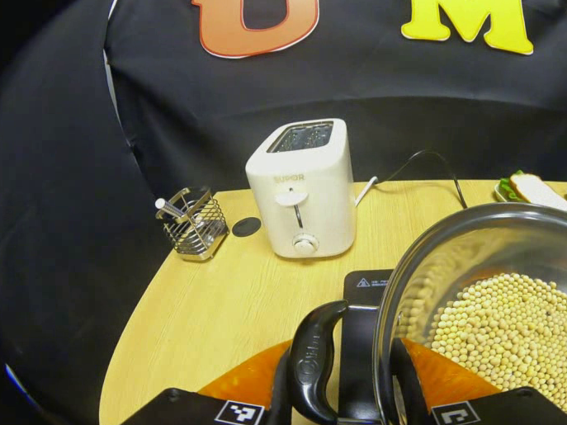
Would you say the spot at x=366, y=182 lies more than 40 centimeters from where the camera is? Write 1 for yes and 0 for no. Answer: 1
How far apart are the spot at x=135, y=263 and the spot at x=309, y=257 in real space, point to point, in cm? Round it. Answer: 51 centimeters
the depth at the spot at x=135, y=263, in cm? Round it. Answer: 61 centimeters
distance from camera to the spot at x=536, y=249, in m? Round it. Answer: 0.15 meters
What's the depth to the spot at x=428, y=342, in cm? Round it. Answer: 14 centimeters
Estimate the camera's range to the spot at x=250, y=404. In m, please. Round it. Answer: 0.07 meters
